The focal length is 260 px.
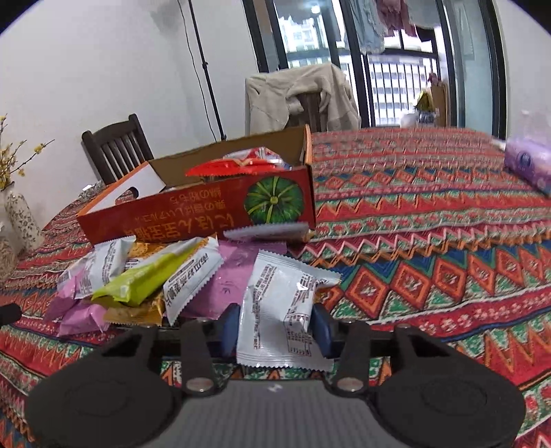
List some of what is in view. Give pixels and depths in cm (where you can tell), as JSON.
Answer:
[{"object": "open red cardboard box", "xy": [207, 214], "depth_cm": 25.7}, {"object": "white snack packet", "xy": [281, 310], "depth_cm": 12.6}, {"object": "purple tissue pack", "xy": [529, 162]}, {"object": "beige jacket", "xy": [300, 100], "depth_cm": 102.8}, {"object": "green packet", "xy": [145, 281], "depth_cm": 17.2}]

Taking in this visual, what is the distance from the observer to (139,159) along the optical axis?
1066mm

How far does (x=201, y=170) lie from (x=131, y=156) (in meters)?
1.058

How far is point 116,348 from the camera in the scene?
0.069 metres

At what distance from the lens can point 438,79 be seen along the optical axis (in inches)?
99.79

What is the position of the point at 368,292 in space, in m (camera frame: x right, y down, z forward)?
(0.069, 0.032, 0.180)

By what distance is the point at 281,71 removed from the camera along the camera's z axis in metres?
0.970

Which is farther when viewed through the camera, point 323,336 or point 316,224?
point 316,224

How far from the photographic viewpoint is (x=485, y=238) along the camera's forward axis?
0.192 meters

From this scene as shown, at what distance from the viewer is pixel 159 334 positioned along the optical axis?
0.082m

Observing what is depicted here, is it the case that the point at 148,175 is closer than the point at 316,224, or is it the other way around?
the point at 316,224

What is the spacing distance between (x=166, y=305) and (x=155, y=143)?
1.414 m

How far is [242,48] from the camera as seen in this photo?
1432mm

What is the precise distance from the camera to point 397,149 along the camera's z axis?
435 millimetres

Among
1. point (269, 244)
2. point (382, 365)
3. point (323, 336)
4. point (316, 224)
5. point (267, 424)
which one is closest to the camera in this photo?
point (267, 424)

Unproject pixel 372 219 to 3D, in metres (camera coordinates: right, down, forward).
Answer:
(0.101, -0.031, 0.256)

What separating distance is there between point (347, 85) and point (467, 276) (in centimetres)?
107.3

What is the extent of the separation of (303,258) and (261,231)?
4.5 cm
